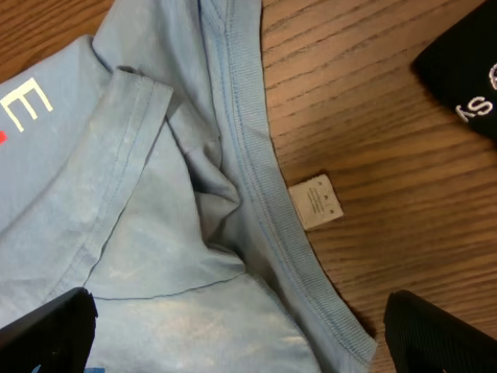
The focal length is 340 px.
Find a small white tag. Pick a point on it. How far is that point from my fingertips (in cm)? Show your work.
Where the fingertips would meet: pixel (238, 307), depth: about 9.5 cm
Small white tag: pixel (312, 193), depth: about 19.6 cm
Ahead = object depth - fingertip depth = 19.6 - 9.5 = 10.1 cm
Right of the fingertips: about 4.3 cm
Down from the fingertips: about -2.9 cm
Distance = sqrt(ahead^2 + right^2 + down^2) = sqrt(10.1^2 + 4.3^2 + (-2.9)^2) = 11.4 cm
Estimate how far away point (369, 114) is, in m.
0.181
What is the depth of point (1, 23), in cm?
21.7
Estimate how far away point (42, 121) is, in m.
0.219
